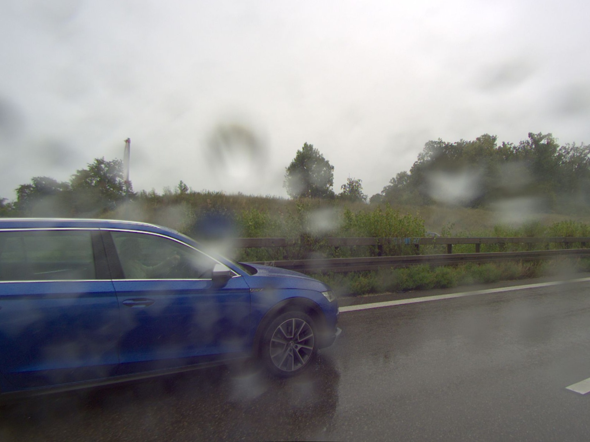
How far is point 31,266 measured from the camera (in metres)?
2.67

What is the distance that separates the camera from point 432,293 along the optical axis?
777cm

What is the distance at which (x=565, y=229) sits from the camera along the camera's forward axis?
1370 centimetres

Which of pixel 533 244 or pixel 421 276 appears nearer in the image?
pixel 421 276

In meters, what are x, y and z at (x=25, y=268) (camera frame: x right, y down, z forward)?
(-1.88, 0.32, 2.57)

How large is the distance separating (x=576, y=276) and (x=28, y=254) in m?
13.2

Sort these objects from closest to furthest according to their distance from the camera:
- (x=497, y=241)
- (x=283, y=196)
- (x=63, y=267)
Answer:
(x=63, y=267), (x=497, y=241), (x=283, y=196)

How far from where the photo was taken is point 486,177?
79.0m

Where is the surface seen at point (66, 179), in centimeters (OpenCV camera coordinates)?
(-3476, -606, 5602)

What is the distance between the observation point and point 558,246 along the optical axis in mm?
13590

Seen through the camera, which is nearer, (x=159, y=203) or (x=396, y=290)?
(x=396, y=290)

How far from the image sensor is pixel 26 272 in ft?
8.53

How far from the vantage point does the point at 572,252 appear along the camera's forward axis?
13.2 metres

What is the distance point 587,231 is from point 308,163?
46463 millimetres

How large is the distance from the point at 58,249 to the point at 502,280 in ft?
33.8

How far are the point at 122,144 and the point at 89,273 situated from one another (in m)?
4.51

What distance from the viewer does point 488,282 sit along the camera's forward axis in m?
9.54

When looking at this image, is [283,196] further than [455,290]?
Yes

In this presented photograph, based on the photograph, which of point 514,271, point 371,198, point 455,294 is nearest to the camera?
point 455,294

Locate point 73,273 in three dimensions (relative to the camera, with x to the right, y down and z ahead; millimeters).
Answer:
(-1984, 455, 3291)

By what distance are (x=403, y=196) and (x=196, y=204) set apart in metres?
33.3

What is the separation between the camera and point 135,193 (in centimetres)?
3664

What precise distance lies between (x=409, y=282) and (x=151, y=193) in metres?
32.7
